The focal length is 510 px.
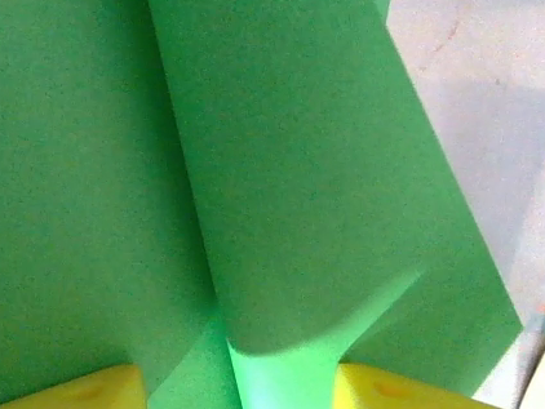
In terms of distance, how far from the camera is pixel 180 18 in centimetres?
7.4

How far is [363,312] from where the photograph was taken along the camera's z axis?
0.300 ft

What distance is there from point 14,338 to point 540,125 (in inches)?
9.18

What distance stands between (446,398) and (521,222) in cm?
19.6

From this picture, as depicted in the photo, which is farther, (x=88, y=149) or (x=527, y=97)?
(x=527, y=97)

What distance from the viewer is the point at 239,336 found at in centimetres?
9.7

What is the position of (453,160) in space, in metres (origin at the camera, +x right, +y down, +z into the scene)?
(0.060, -0.015, 0.174)

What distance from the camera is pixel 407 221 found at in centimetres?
9.1

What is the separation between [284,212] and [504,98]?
5.65 inches

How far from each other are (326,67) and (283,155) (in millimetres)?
15

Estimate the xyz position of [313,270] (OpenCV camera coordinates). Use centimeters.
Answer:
(0.7, 1.1, 8.8)

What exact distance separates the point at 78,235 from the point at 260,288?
33 millimetres

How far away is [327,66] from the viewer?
8.0 cm

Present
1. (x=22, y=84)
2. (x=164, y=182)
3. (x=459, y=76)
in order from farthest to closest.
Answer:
(x=459, y=76)
(x=164, y=182)
(x=22, y=84)

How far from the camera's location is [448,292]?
0.097 metres

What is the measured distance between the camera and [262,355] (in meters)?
0.096

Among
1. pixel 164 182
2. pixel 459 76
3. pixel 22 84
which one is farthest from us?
pixel 459 76

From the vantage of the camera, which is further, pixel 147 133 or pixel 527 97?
pixel 527 97

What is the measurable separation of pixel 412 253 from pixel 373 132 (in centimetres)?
2.3

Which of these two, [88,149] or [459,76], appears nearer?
[88,149]

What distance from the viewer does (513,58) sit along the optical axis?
191mm

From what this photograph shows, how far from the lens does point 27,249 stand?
0.071 meters

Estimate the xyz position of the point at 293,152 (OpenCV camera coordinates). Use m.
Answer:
(0.003, -0.008, 0.082)
